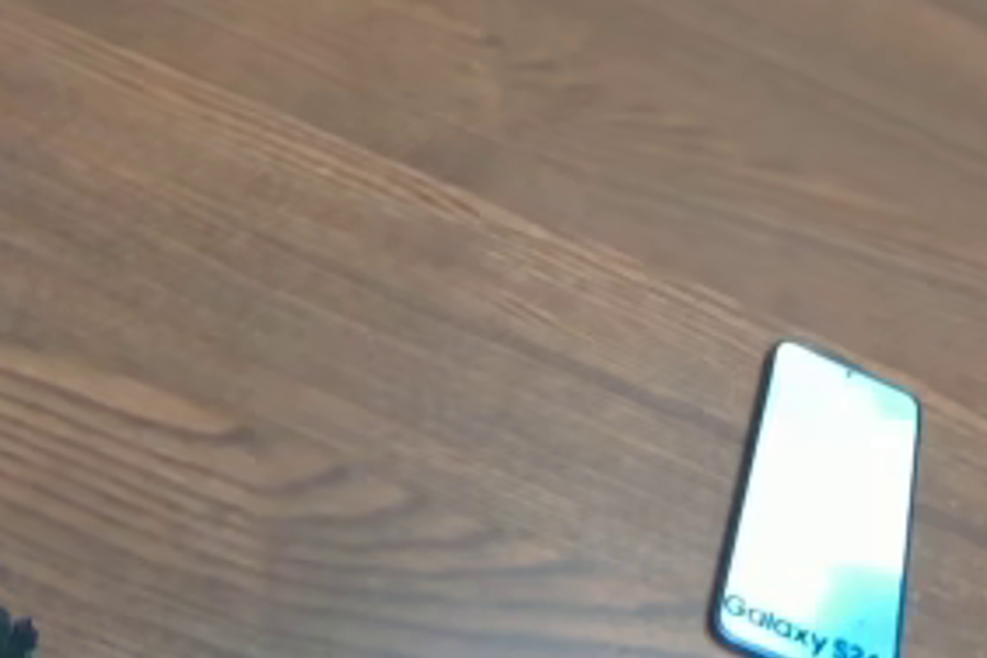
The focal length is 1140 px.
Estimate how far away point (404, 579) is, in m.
0.40
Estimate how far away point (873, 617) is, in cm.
44.8
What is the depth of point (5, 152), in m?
0.46
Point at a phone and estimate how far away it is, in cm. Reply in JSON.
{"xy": [820, 523], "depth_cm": 47.1}
